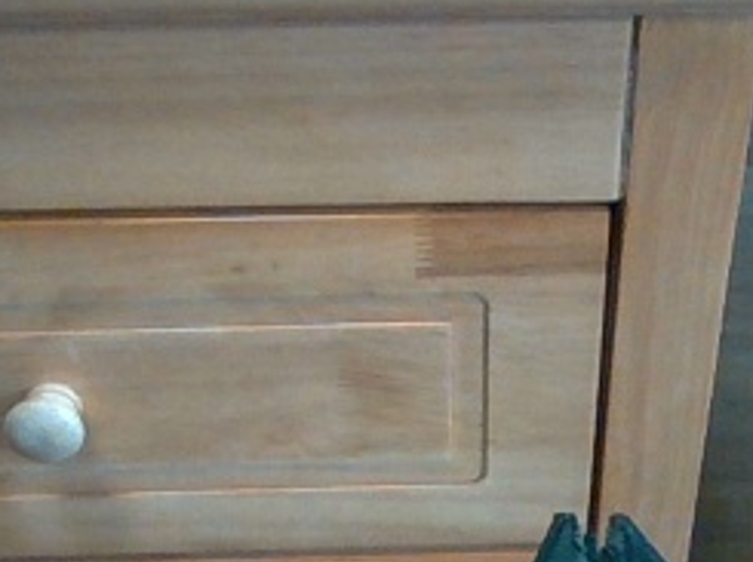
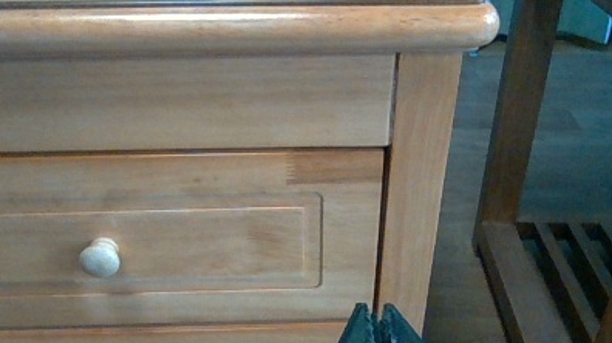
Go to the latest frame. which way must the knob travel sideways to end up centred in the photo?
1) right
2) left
1

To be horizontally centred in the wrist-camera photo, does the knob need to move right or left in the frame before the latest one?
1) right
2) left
1

